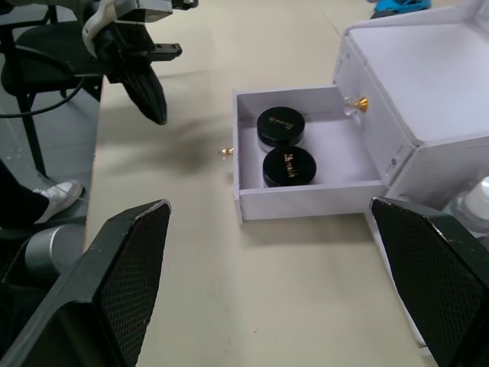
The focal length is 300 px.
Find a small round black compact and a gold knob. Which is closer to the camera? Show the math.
Small round black compact: pixel (289, 166), depth ≈ 29.3 cm
Gold knob: pixel (225, 152), depth ≈ 34.5 cm
Depths: 29.3 < 34.5
Closer to the camera: small round black compact
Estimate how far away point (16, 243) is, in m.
0.408
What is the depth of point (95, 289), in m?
0.056
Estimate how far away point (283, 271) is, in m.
0.276
